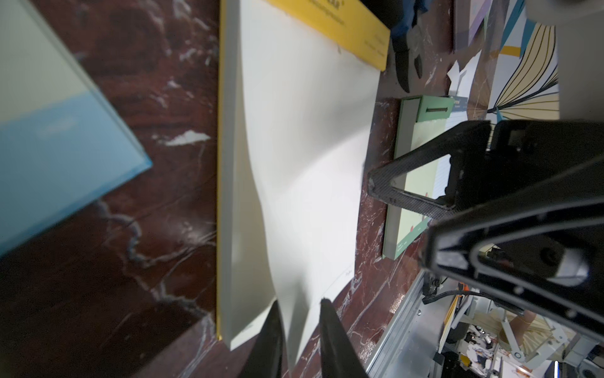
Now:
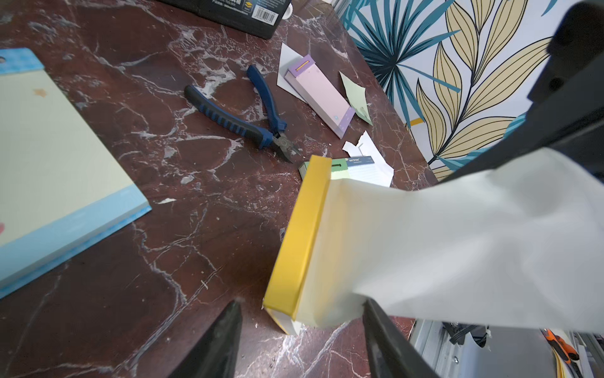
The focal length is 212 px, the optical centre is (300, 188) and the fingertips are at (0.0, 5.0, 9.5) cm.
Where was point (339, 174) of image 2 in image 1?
[437, 123]
